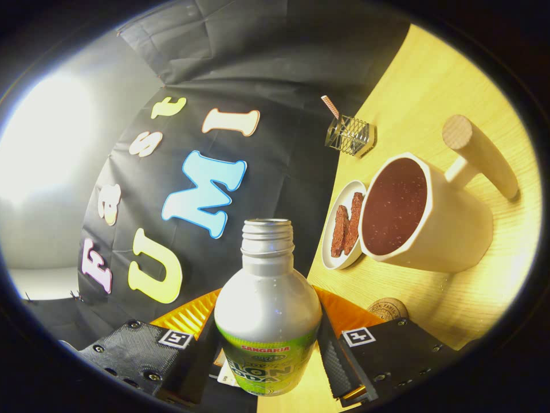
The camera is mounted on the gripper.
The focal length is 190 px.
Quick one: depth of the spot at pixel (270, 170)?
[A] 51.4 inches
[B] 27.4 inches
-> [B]
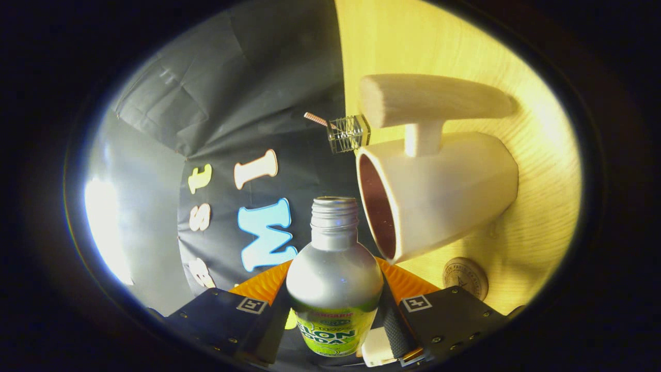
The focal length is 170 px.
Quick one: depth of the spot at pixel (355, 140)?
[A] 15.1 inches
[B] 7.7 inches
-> [A]
